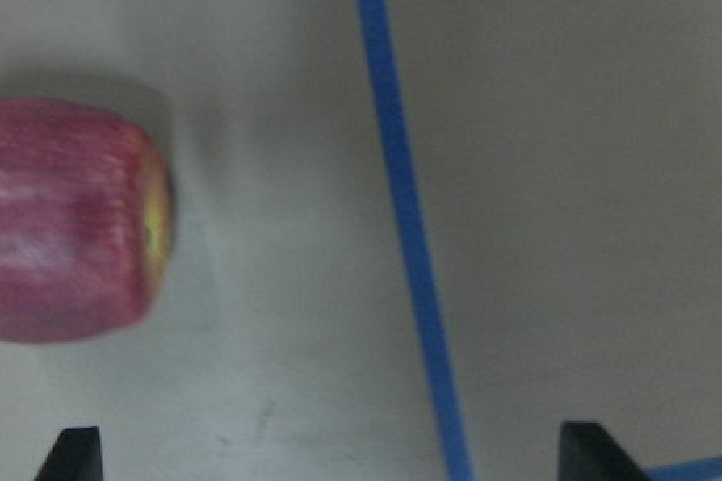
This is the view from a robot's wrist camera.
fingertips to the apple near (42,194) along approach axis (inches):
2.8
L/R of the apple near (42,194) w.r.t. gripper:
left
